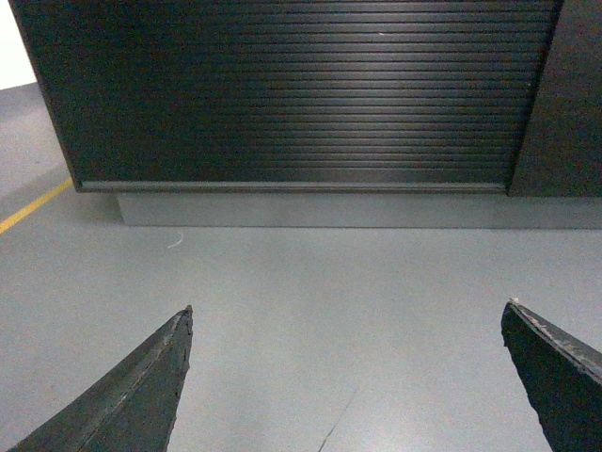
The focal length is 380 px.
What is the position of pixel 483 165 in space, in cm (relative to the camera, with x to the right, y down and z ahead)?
(50.6, -19.7, 108.5)

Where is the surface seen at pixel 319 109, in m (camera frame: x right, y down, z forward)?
(0.030, -0.344, 1.047)

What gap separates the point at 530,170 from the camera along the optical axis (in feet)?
3.475

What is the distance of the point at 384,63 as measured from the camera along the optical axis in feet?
3.184

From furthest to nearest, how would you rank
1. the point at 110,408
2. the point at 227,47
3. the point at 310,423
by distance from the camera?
1. the point at 227,47
2. the point at 310,423
3. the point at 110,408

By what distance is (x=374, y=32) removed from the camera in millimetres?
935

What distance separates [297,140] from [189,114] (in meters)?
0.317

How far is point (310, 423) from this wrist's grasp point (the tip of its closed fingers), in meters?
0.674

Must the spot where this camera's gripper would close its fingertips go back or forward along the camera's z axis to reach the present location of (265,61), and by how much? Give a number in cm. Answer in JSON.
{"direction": "forward", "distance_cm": 88.6}

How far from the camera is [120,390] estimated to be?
2.82 inches

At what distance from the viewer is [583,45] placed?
895 mm

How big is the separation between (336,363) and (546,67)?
34.45 inches

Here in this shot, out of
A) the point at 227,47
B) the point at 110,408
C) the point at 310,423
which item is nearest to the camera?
the point at 110,408

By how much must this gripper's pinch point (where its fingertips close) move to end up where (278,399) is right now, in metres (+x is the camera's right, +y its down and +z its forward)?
(-0.067, 0.301, 0.633)

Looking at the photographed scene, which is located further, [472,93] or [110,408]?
[472,93]

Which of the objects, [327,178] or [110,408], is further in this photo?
[327,178]

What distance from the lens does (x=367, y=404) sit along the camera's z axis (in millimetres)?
722

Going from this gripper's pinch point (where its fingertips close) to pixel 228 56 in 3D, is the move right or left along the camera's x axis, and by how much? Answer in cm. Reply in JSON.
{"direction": "left", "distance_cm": 21.9}

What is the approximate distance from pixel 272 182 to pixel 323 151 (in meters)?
0.188

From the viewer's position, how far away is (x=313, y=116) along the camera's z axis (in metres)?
1.057

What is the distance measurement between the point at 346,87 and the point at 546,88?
1.647ft

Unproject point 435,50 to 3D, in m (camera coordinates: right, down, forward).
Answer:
(0.321, -0.461, 0.946)

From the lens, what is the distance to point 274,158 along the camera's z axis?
1130 millimetres

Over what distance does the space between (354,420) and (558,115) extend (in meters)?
0.909

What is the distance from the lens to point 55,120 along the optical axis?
110.9cm

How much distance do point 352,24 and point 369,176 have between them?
0.410 metres

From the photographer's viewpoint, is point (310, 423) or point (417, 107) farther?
point (417, 107)
